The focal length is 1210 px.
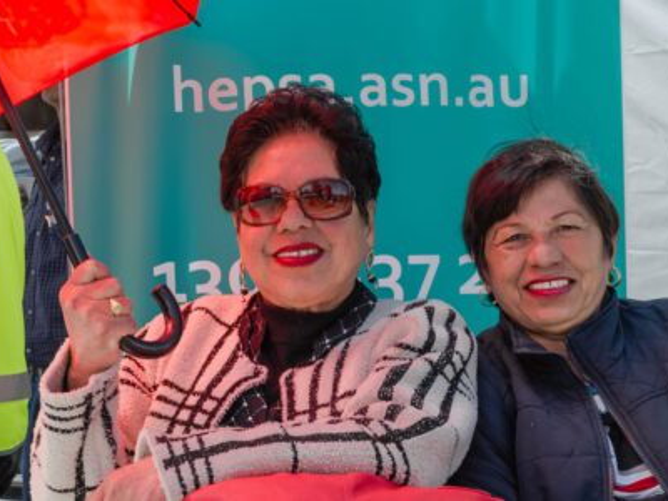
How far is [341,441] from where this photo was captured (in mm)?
1887

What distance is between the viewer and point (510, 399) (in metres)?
2.31

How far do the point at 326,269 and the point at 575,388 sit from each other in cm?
53

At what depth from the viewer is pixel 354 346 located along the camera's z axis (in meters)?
2.20

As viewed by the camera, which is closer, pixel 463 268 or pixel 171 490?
pixel 171 490

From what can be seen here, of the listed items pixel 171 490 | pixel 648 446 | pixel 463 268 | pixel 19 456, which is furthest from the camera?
pixel 19 456

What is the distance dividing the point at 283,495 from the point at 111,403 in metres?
0.47

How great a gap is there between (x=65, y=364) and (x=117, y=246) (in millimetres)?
1119

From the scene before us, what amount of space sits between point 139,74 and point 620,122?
1270 millimetres

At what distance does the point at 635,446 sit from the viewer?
221 centimetres

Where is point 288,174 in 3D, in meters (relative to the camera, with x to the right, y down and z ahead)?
(-0.09, -0.14, 2.25)

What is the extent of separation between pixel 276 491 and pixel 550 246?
89 centimetres

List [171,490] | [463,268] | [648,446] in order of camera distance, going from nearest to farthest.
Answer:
1. [171,490]
2. [648,446]
3. [463,268]

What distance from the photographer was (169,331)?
6.63 ft

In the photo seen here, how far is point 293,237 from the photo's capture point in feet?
7.37

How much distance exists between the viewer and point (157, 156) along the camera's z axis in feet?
10.4

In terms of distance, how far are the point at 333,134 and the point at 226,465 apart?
0.72 meters

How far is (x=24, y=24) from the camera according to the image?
2337mm

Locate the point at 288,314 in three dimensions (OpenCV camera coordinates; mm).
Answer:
(-88, 123, 2314)

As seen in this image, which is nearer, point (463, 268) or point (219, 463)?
point (219, 463)

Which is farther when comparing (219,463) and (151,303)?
(151,303)

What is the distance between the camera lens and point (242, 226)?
90.5 inches

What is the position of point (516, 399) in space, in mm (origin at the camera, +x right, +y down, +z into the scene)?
(351, 287, 2308)
